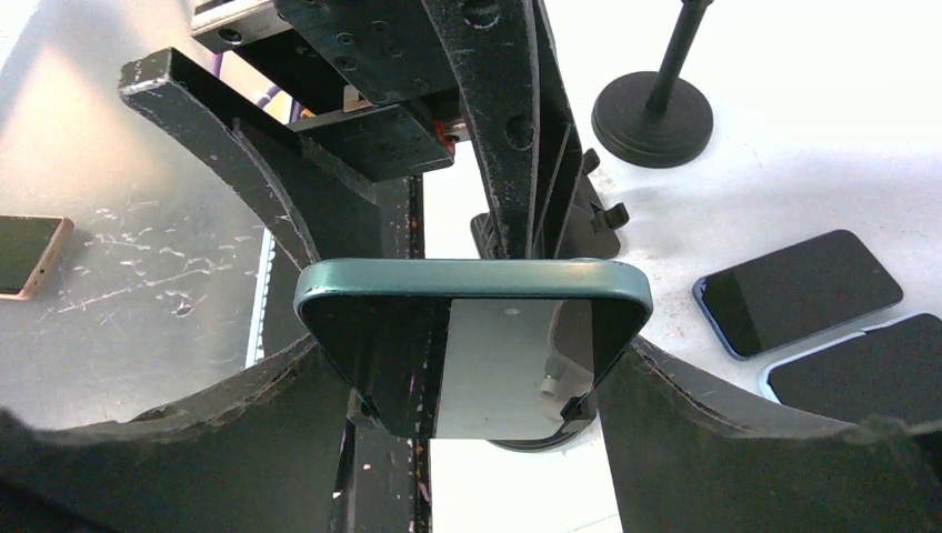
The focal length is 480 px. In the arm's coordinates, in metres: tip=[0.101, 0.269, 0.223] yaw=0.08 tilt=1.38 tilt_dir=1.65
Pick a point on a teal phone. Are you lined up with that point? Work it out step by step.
Teal phone: pixel (472, 344)
Going straight down, the gripper lands at: (489, 436)
Gap right in the picture ≈ 0.002 m
Gap up in the picture ≈ -0.020 m (as if seen from straight overhead; perspective puts the point's pixel above the landing spot)
Picture right, in the arm's axes = (cos(yaw), sin(yaw)) = (cos(0.08), sin(0.08)) = (0.997, 0.080)
Picture up, in the arm's axes = (-sin(yaw), cos(yaw)) = (-0.080, 0.997)
Move = gap right × picture right + gap up × picture up = 0.002 × (0.997, 0.080) + (-0.020) × (-0.080, 0.997) = (0.004, -0.020) m
Target = tip + move = (0.101, 0.269) + (0.004, -0.020) = (0.105, 0.249) m
Length of the move = √(0.004² + (-0.020)²) = 0.02040 m
Lined up (within 0.02 m)? 0.02040 ≥ 0.02, so no
